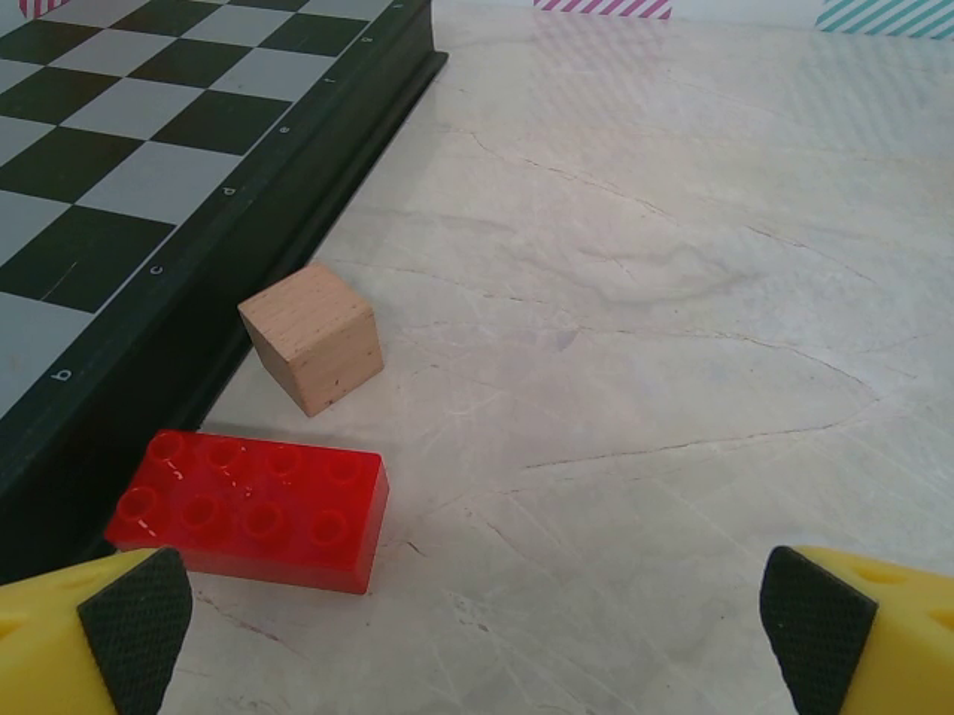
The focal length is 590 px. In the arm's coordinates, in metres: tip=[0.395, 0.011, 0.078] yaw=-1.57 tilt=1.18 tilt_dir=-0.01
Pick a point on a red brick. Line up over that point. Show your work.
Red brick: pixel (255, 511)
Going straight down, the gripper lands at: (467, 675)
Gap right in the picture ≈ -0.053 m
Gap up in the picture ≈ 0.033 m
Picture right, in the arm's axes = (cos(yaw), sin(yaw)) = (cos(-1.57), sin(-1.57)) = (0.001, -1.000)
Picture up, in the arm's axes = (-sin(yaw), cos(yaw)) = (1.000, 0.001)
Move = gap right · picture right + gap up · picture up = -0.053 · (0.001, -1.000) + 0.033 · (1.000, 0.001) = (0.033, 0.053) m
Target = tip + move = (0.395, 0.011) + (0.033, 0.053) = (0.428, 0.064) m
Distance to move = √(0.033² + 0.053²) = 0.062 m
Lined up already (within 0.02 m)? 0.062 ≥ 0.02, so no
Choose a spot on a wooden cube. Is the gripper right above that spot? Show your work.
Wooden cube: pixel (310, 337)
Going straight down, the gripper lands at: (467, 675)
Gap right in the picture ≈ -0.044 m
Gap up in the picture ≈ 0.080 m
Picture right, in the arm's axes = (cos(yaw), sin(yaw)) = (cos(-1.57), sin(-1.57)) = (0.001, -1.000)
Picture up, in the arm's axes = (-sin(yaw), cos(yaw)) = (1.000, 0.001)
Move = gap right · picture right + gap up · picture up = -0.044 · (0.001, -1.000) + 0.080 · (1.000, 0.001) = (0.080, 0.044) m
Target = tip + move = (0.395, 0.011) + (0.080, 0.044) = (0.475, 0.055) m
Distance to move = √(0.080² + 0.044²) = 0.091 m
Lined up (within 0.02 m)? 0.091 ≥ 0.02, so no
